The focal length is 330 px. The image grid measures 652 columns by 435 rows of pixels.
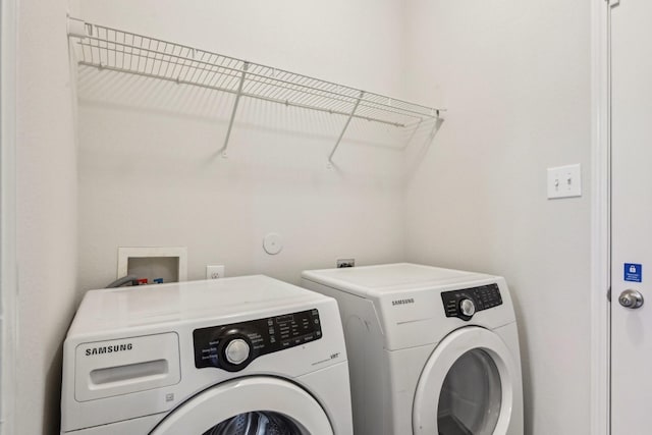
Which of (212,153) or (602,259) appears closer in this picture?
(602,259)

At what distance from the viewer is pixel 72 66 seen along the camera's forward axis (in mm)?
1039

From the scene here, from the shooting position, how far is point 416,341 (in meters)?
1.04

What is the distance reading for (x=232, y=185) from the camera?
150 centimetres

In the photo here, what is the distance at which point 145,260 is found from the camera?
1338 mm

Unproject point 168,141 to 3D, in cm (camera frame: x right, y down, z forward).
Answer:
(-65, -32, 138)

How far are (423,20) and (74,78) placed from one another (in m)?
1.74

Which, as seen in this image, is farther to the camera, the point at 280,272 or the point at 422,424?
the point at 280,272

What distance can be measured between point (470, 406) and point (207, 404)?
3.47ft

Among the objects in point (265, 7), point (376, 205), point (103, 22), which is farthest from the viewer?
point (376, 205)

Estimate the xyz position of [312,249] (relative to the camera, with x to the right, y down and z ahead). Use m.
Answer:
(-0.07, 0.16, 1.70)

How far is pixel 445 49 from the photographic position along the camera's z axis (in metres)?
1.75

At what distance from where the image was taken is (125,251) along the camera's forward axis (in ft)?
4.19

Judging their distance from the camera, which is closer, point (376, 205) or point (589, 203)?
point (589, 203)

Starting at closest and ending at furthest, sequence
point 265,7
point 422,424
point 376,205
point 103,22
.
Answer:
point 422,424, point 103,22, point 265,7, point 376,205

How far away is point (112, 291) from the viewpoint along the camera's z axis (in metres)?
1.13

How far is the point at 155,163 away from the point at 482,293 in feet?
4.52

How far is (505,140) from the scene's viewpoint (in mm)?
1456

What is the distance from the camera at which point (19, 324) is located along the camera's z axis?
1.49 feet

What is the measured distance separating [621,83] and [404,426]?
1313 millimetres

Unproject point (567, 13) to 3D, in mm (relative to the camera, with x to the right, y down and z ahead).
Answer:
(914, -769, 1254)

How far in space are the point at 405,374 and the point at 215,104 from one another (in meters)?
1.31

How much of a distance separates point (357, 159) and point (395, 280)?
32.8 inches
